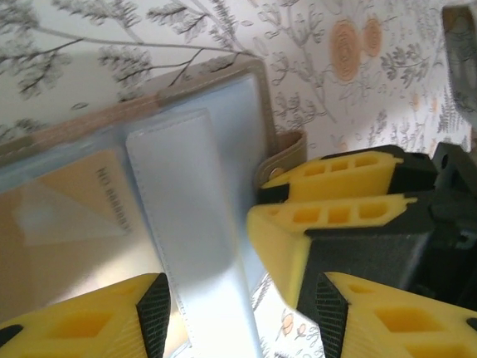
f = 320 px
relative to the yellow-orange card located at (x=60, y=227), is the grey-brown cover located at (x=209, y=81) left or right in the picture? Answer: right
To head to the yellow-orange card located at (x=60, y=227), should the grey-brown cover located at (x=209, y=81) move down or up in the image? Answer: down
